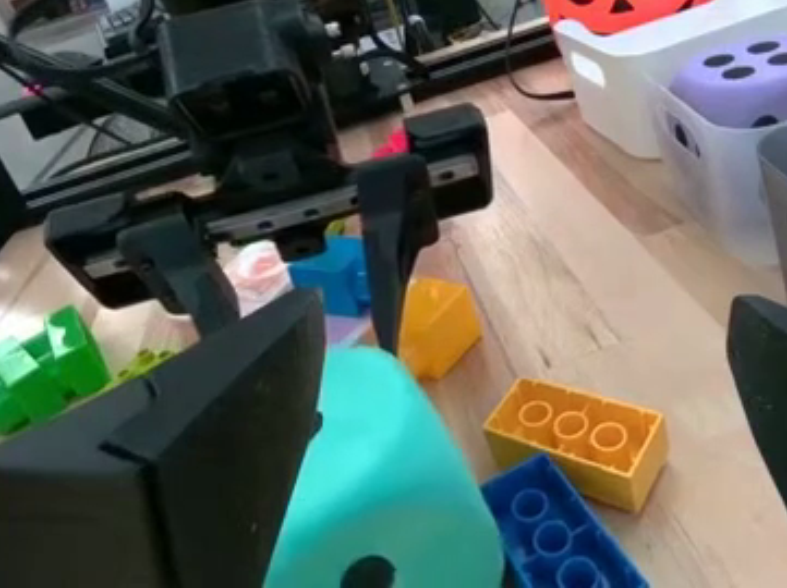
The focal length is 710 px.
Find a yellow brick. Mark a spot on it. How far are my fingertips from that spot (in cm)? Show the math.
Where the fingertips would meet: at (534, 322), depth ≈ 10.9 cm
Yellow brick: at (600, 434), depth ≈ 26.8 cm
Ahead = object depth − fingertip depth = 26.8 − 10.9 = 15.9 cm
Right of the fingertips ≈ 4.1 cm
Down from the fingertips ≈ 7.0 cm
Total distance = √(ahead² + right² + down²) = √(15.9² + 4.1² + 7.0²) = 17.8 cm
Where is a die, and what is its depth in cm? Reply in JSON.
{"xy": [770, 79], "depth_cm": 36.3}
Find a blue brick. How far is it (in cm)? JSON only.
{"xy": [561, 545], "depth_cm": 23.3}
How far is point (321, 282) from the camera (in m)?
0.38
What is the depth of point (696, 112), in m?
0.38
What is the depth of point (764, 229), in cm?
35.4
